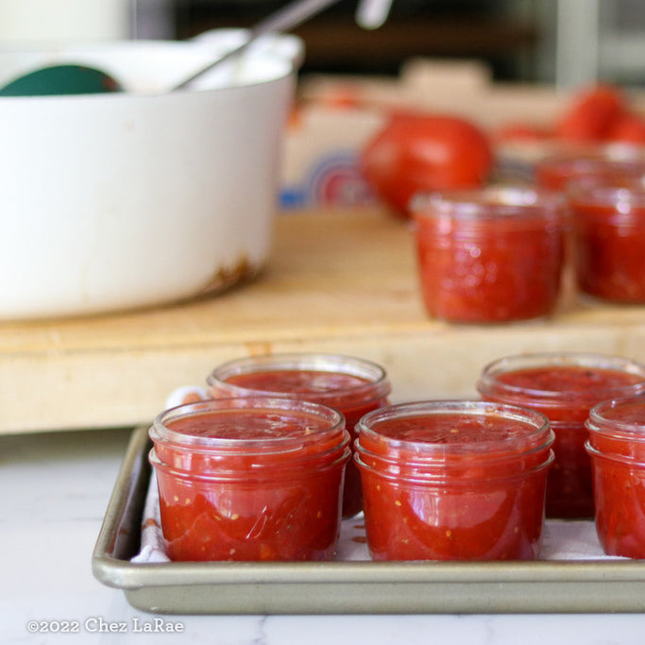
> distance camera the point at (289, 448)
a) 103.0 centimetres
b) 70.6 centimetres
b
> How far does the glass mason jar located at (249, 480) lie from the point of view of this shot?
a) 70.5 centimetres
b) 46.8 centimetres
a
> Estimate the distance that separates the glass mason jar located at (249, 480) and the white cloth towel located at (581, 534).
a) 14.4 centimetres
b) 27.3 centimetres
c) 7.6 centimetres
d) 4.0 centimetres
a
> what depth is the white cloth towel located at (581, 534) at
a) 76.4 centimetres
b) 108.0 centimetres
a
